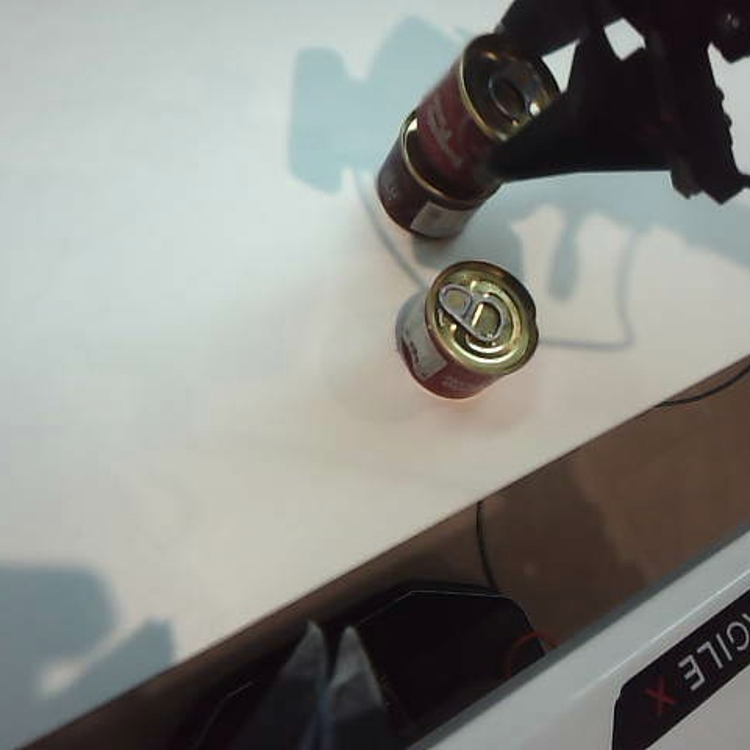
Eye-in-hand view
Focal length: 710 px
Counting pixel rows from the top of the image, which of the lone can at (464, 332) or the held can at (467, 110) has the higher row index?
A: the lone can
B: the held can
=> A
A scan reads the image's pixels row by row starting from the top. Which does it reach first, the lone can at (464, 332) or the held can at (467, 110)?
A: the lone can
B: the held can
=> B
